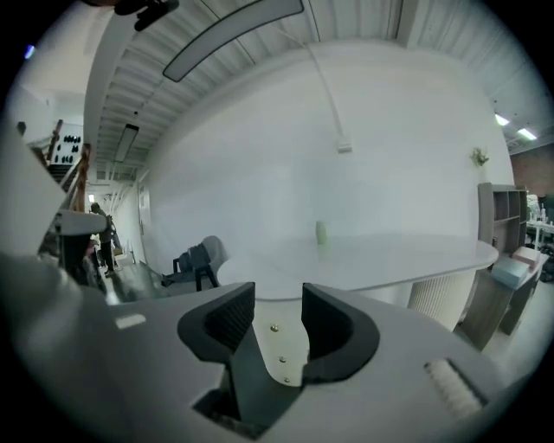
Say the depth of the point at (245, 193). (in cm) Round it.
100 cm
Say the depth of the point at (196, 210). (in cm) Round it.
123 cm
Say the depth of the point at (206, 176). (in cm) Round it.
115 cm
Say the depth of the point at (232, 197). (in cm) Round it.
105 cm
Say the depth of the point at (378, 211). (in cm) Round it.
69 cm
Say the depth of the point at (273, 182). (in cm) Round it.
91 cm
